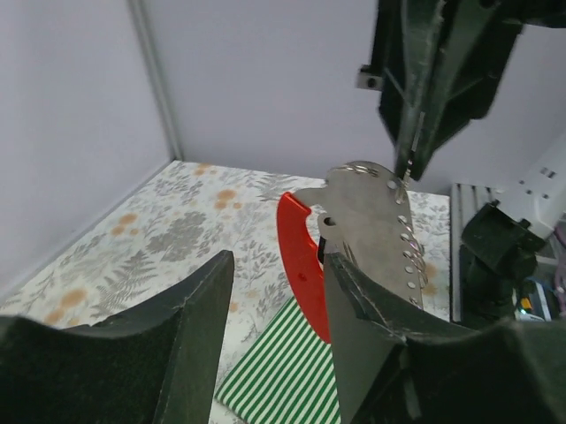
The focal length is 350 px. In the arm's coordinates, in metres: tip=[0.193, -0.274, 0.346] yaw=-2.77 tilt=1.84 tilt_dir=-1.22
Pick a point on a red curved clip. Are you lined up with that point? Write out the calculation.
Red curved clip: pixel (299, 265)
Spot straight below the gripper: below the image
Offset right in the image: about 0.010 m
Offset up in the image: about 0.043 m
Image right, in the arm's axes = (cos(yaw), sin(yaw)) = (cos(-2.77), sin(-2.77)) = (-0.932, -0.363)
Image up, in the arm's axes = (-sin(yaw), cos(yaw)) = (0.363, -0.932)
Move = offset right * image right + offset up * image up = 0.010 * (-0.932, -0.363) + 0.043 * (0.363, -0.932) = (0.006, -0.044) m
Goal = tip + move = (0.193, -0.274) + (0.006, -0.044) = (0.199, -0.318) m
Distance to move = sqrt(0.006^2 + (-0.044)^2) = 0.044 m
Lined up (within 0.02 m)? 0.044 >= 0.02, so no
